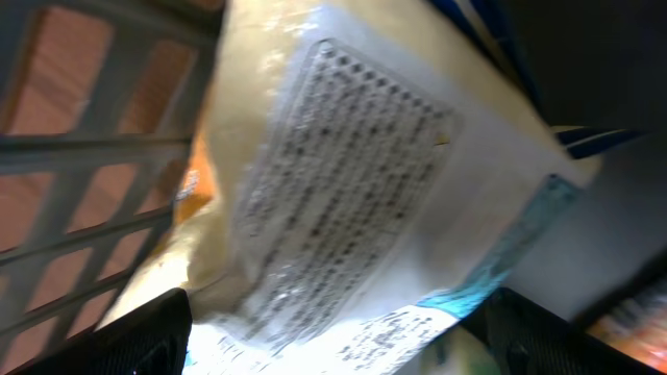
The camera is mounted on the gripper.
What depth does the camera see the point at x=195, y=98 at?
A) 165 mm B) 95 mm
B) 95 mm
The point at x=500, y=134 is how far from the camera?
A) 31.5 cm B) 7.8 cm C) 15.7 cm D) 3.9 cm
B) 7.8 cm
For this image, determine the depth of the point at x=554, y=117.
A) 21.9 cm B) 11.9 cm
B) 11.9 cm
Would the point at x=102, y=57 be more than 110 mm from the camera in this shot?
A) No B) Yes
A) No
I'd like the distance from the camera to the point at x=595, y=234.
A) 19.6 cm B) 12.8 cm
B) 12.8 cm
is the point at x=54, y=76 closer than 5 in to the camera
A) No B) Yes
B) Yes
